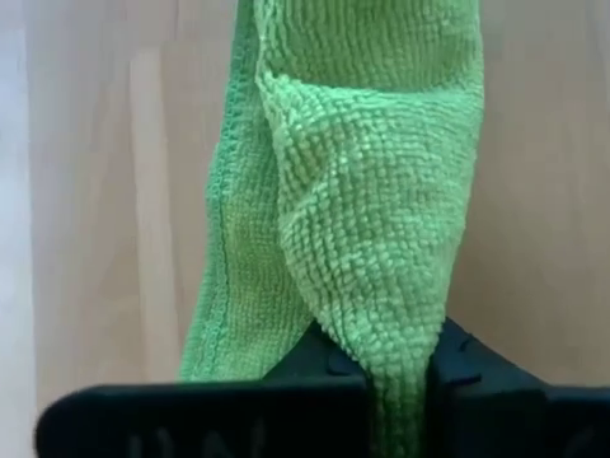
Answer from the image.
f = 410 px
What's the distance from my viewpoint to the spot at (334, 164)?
7.9 cm
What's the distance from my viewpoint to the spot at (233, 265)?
10.6 cm
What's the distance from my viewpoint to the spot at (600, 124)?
8.6 cm
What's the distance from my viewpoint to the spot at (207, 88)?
12.4 cm
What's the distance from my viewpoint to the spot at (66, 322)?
13.7 cm
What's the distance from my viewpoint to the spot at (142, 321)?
12.7 cm
